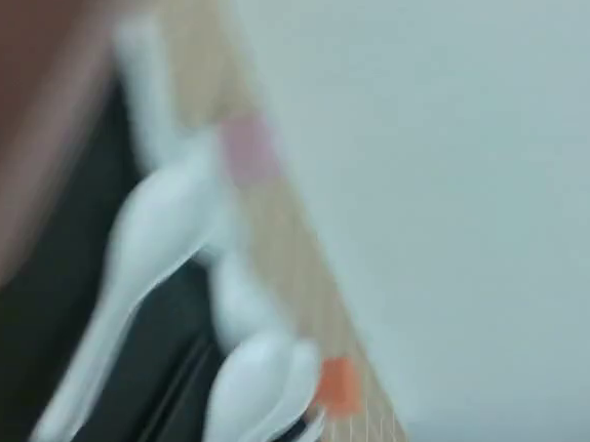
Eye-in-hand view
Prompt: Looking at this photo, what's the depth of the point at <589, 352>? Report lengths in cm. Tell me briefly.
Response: Somewhere near 83.3 cm.

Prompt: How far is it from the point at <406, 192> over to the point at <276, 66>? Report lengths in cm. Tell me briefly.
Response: Around 15.1 cm.

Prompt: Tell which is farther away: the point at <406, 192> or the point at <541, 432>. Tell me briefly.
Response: The point at <541, 432> sits farther back.

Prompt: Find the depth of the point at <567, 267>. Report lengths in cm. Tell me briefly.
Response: Its depth is about 77.5 cm.

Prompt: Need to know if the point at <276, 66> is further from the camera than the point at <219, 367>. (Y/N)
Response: Y

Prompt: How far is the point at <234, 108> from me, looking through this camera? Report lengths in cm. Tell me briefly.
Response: It's roughly 65.0 cm from the lens.

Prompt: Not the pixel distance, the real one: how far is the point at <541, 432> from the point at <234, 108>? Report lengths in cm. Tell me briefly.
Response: It comes to 48.0 cm.

